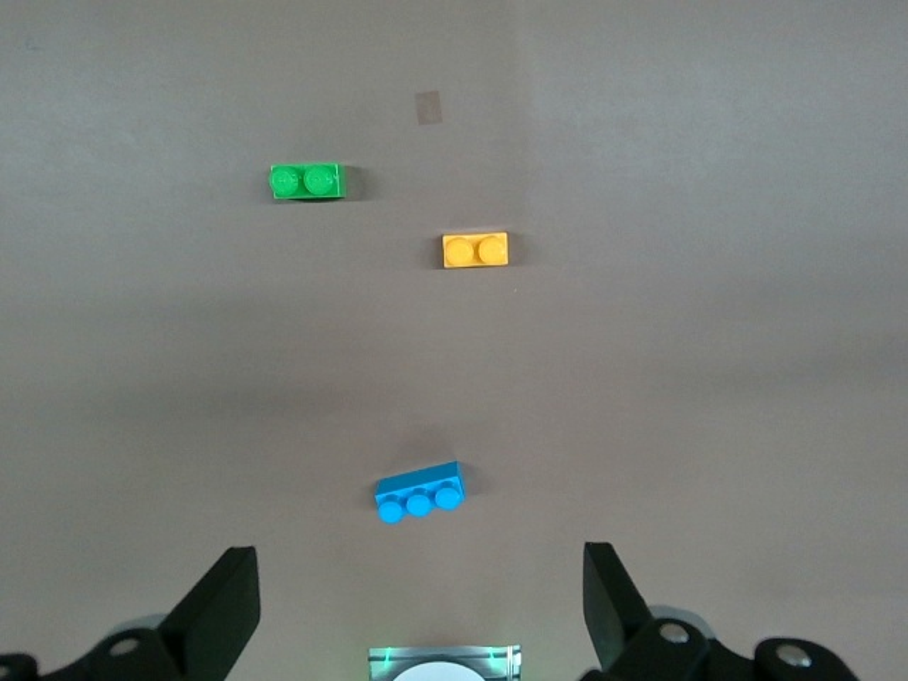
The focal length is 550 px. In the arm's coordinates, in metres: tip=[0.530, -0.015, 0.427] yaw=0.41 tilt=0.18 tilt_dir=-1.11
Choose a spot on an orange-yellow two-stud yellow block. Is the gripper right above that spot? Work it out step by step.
Orange-yellow two-stud yellow block: pixel (464, 248)
Spot straight below the gripper: (444, 295)
Gap right in the image ≈ 0.021 m
Gap up in the image ≈ 0.053 m
Image right, in the arm's axes = (cos(yaw), sin(yaw)) = (cos(0.41), sin(0.41)) = (0.917, 0.399)
Image up, in the arm's axes = (-sin(yaw), cos(yaw)) = (-0.399, 0.917)
Move = gap right × image right + gap up × image up = 0.021 × (0.917, 0.399) + 0.053 × (-0.399, 0.917) = (-0.002, 0.057) m
Goal = tip + move = (0.530, -0.015) + (-0.002, 0.057) = (0.528, 0.042) m
Distance to move = √((-0.002)² + 0.057²) = 0.057 m
Lined up (within 0.02 m)? 0.057 ≥ 0.02, so no
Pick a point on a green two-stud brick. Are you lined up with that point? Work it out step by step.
Green two-stud brick: pixel (314, 180)
Spot straight below the gripper: (444, 295)
Gap right in the image ≈ -0.116 m
Gap up in the image ≈ 0.118 m
Image right, in the arm's axes = (cos(yaw), sin(yaw)) = (cos(0.41), sin(0.41)) = (0.917, 0.399)
Image up, in the arm's axes = (-sin(yaw), cos(yaw)) = (-0.399, 0.917)
Move = gap right × image right + gap up × image up = -0.116 × (0.917, 0.399) + 0.118 × (-0.399, 0.917) = (-0.153, 0.062) m
Goal = tip + move = (0.530, -0.015) + (-0.153, 0.062) = (0.377, 0.047) m
Distance to move = √((-0.153)² + 0.062²) = 0.165 m
Lined up (within 0.02 m)? 0.165 ≥ 0.02, so no
